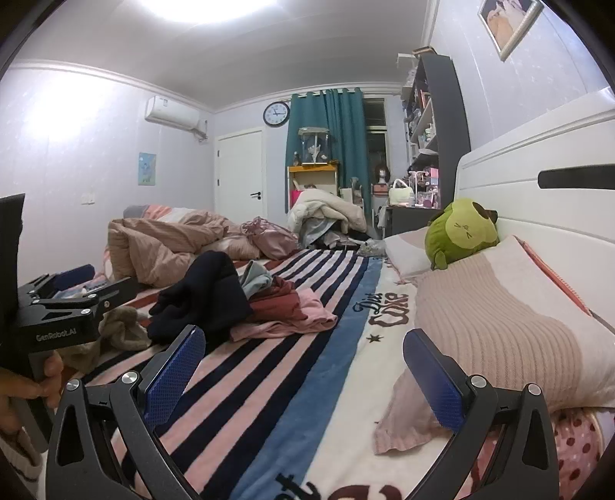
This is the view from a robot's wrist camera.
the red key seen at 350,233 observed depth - No red key in view.
closer: pixel 468,207 or the blanket seen at 288,384 - The blanket seen at 288,384.
